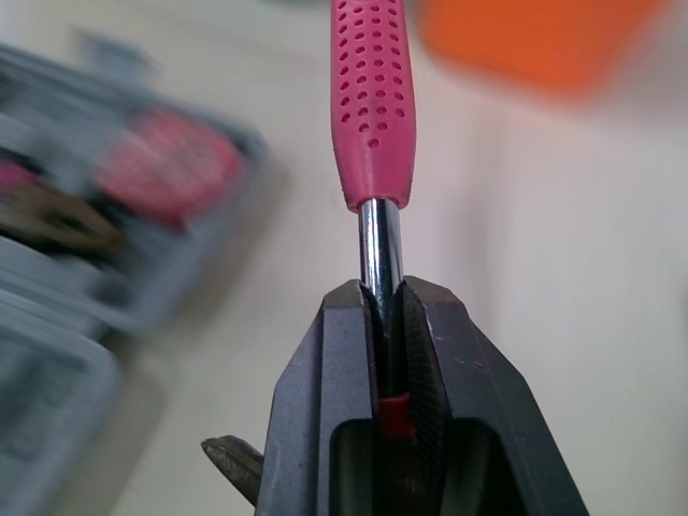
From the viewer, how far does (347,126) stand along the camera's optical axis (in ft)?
0.358

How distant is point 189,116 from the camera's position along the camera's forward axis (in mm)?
236

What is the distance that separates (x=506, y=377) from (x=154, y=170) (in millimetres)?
196

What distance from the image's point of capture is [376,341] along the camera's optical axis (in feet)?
0.280

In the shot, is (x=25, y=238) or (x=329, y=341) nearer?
(x=329, y=341)

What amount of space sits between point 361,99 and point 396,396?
0.076 meters

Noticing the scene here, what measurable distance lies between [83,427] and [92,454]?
0.014 metres

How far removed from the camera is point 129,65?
236mm

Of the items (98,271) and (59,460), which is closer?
(59,460)

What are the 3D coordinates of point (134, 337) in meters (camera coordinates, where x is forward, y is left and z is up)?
(0.171, 0.085, -0.031)

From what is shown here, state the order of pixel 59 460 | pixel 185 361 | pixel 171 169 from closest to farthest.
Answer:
pixel 59 460
pixel 185 361
pixel 171 169

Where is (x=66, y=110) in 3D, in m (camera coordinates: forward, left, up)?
(0.238, 0.158, 0.086)

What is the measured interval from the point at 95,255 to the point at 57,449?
0.079m

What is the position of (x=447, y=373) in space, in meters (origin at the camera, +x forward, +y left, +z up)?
(0.062, -0.015, -0.016)

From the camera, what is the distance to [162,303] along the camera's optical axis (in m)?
0.172

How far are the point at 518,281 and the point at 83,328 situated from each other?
0.205m

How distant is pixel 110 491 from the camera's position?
0.145 m

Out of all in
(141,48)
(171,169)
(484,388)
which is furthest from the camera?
(141,48)

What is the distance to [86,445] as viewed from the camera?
5.68 inches

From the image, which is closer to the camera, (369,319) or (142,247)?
(369,319)

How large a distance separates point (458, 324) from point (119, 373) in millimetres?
144

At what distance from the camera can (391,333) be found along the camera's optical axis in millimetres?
86

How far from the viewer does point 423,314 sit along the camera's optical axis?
0.240ft
